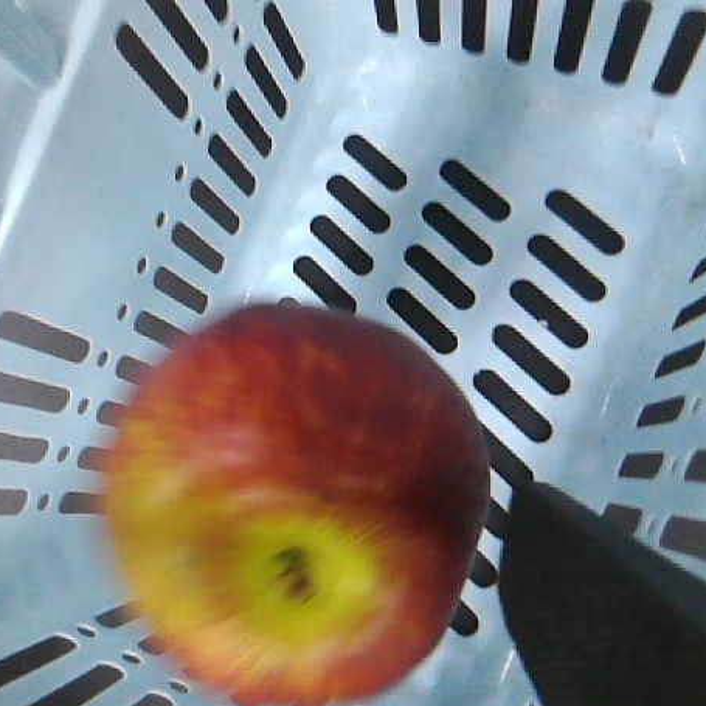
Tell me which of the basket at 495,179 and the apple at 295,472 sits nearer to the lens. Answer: apple
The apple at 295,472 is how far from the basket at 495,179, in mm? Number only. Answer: 212
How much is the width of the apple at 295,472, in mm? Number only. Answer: 68
